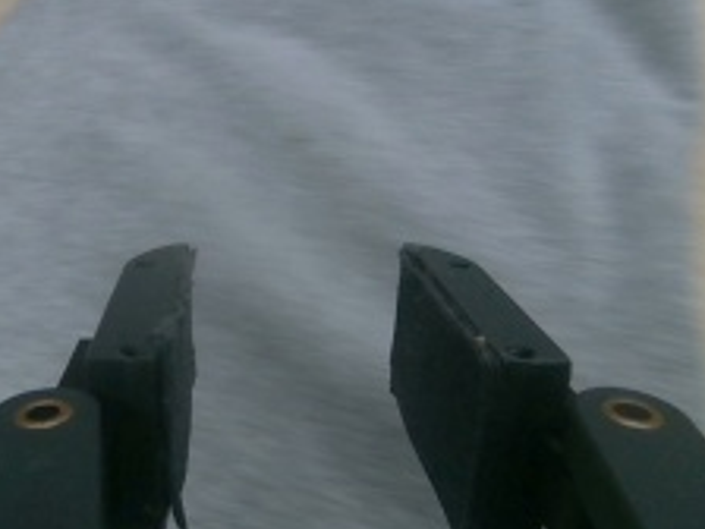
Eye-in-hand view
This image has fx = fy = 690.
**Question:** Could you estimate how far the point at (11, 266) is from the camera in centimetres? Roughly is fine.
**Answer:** 17 centimetres

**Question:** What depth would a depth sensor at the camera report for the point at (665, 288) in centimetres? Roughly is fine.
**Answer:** 19 centimetres

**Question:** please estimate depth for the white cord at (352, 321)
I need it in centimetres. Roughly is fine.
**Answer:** no white cord visible

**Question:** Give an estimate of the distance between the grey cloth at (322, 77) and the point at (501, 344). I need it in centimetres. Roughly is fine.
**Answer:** 16 centimetres

